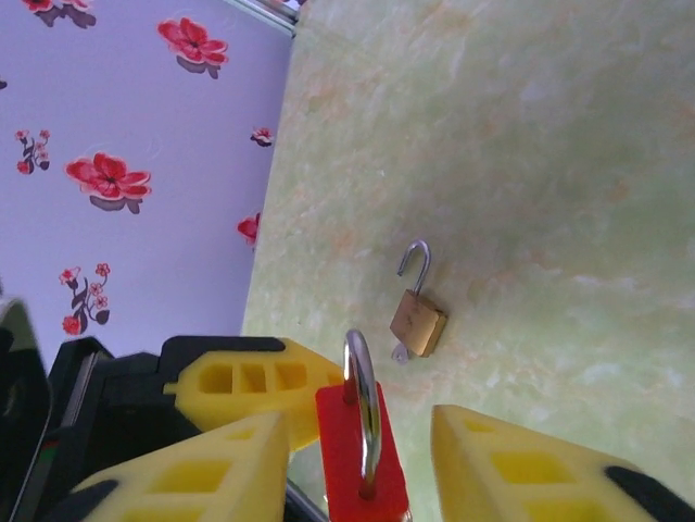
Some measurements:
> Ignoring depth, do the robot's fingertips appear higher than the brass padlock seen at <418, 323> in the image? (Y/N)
N.
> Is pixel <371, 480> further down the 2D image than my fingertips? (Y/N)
Y.
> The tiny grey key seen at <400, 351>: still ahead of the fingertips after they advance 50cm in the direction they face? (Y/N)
N.
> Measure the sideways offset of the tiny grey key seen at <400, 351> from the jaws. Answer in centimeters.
4.2cm right.
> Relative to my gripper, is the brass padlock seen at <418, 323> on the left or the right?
Right.
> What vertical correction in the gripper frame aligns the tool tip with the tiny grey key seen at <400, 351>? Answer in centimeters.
15.7cm down.
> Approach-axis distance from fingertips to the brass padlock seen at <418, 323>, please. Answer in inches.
Approx. 8.8in.
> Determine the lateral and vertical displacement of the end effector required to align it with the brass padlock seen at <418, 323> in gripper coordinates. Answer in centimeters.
5.3cm right, 11.7cm down.
